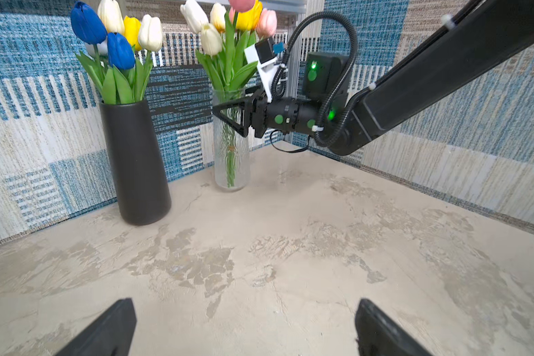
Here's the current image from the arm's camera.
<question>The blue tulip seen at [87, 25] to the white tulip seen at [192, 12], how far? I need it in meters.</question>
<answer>approximately 0.152 meters</answer>
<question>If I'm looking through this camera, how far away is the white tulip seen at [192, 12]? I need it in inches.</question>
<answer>approximately 14.3 inches</answer>
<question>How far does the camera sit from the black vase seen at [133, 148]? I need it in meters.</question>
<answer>approximately 0.384 meters</answer>
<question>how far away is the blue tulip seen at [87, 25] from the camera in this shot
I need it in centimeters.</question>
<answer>approximately 28.8 centimeters</answer>
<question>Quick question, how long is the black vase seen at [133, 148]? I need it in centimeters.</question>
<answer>approximately 20.8 centimeters</answer>
